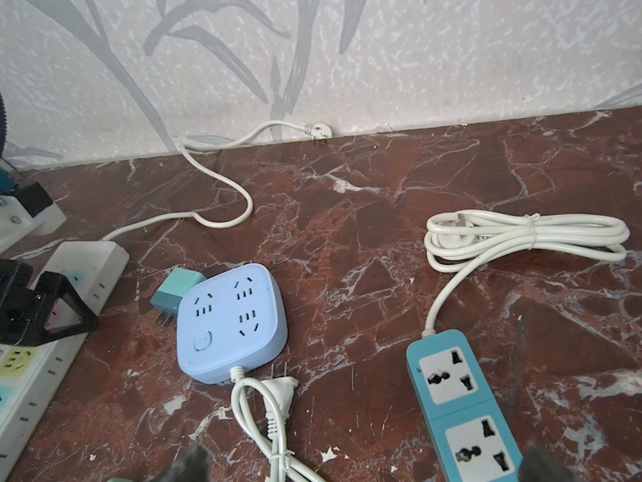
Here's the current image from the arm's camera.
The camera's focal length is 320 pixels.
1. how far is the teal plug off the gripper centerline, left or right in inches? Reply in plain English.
For the fingers to line up with the teal plug, the hand should shift 7.6 inches to the left.
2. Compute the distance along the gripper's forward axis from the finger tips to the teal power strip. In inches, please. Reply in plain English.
Along the tool axis, the teal power strip sits beyond the tool tip by 3.5 inches.
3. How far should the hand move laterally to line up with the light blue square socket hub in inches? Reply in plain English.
Measured sideways from the fingers, the position of the light blue square socket hub is 4.6 inches to the left.
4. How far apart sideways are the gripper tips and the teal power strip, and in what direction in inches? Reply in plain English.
Seen from the wrist camera, the teal power strip is offset from the fingertips by 3.0 inches to the right.
